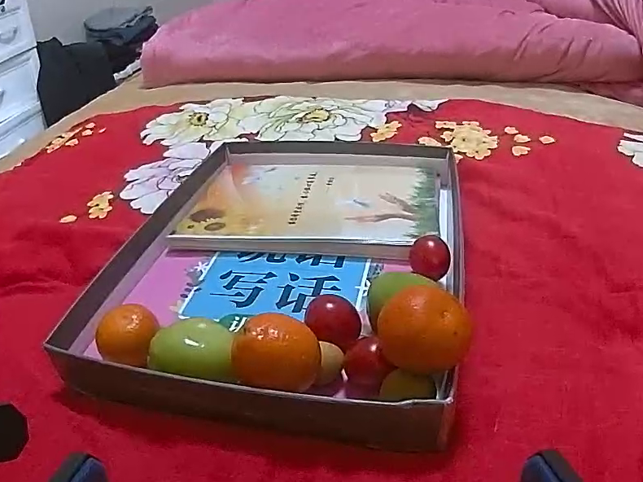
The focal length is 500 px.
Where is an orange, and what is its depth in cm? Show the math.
Pixel: (275, 349)
Edges: (232, 346), (321, 357)
Size in pixels = √((321 − 232)² + (357 − 346)²) = 90 px
Actual size ≈ 4.2 cm
Distance from the camera = focal length × actual size / size in pixels = 500 × 4.2 / 90 = 23.3 cm
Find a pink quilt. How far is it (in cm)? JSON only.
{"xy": [388, 32], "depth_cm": 72.5}
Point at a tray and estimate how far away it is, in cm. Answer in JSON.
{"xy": [370, 422], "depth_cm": 22.1}
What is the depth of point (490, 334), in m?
0.276
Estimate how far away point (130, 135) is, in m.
0.583
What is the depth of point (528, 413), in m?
0.228
